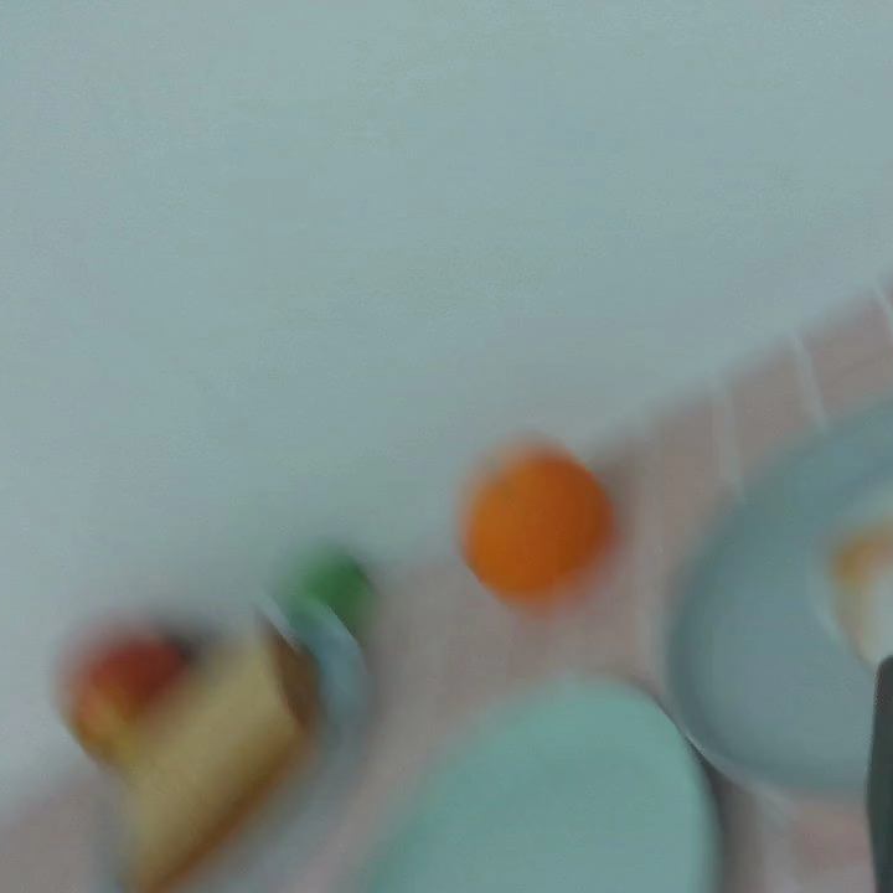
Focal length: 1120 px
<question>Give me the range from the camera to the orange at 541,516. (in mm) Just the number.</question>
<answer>525</answer>
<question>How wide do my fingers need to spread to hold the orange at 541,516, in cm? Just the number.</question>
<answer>7</answer>
